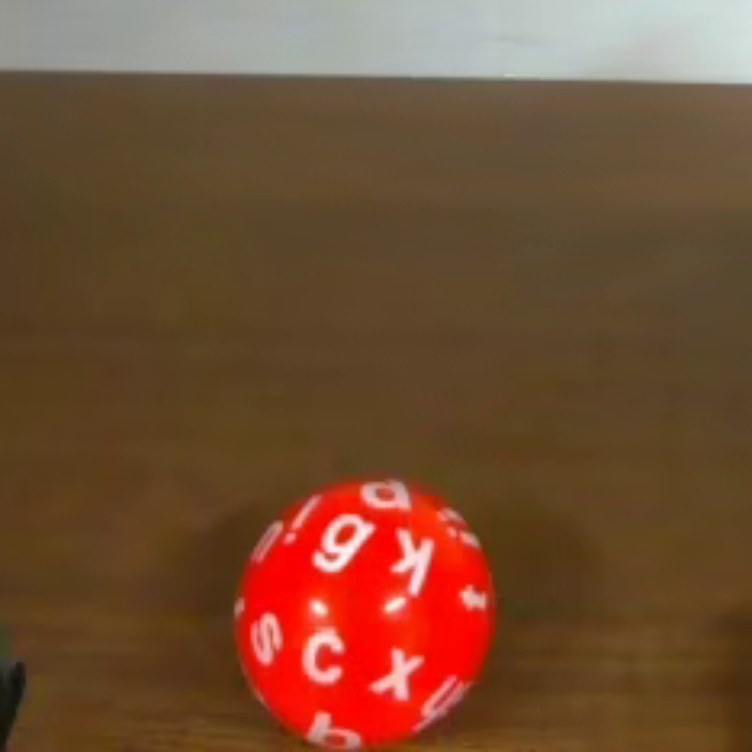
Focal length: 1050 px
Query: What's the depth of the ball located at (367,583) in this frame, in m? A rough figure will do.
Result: 0.23 m.
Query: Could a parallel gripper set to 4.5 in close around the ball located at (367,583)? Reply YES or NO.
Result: YES.
